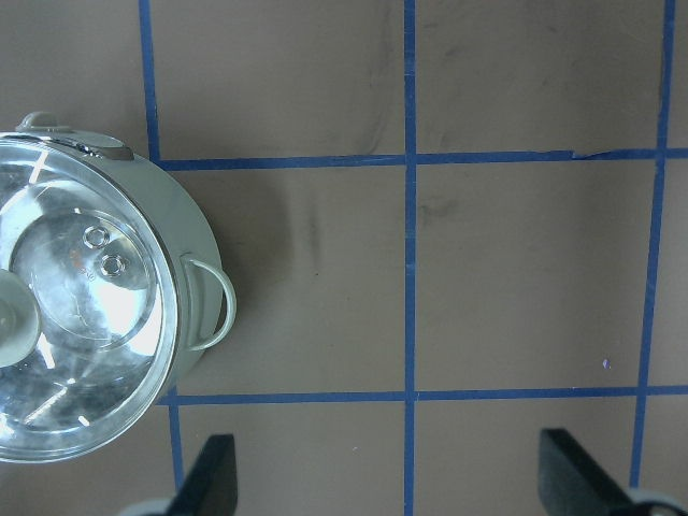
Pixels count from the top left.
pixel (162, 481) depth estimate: 52.8 centimeters
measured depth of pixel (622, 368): 50.5 centimeters
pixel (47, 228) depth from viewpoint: 41.7 centimeters
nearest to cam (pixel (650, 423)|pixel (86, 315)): pixel (86, 315)
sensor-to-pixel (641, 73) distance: 45.7 centimeters
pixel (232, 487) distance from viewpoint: 14.1 centimeters
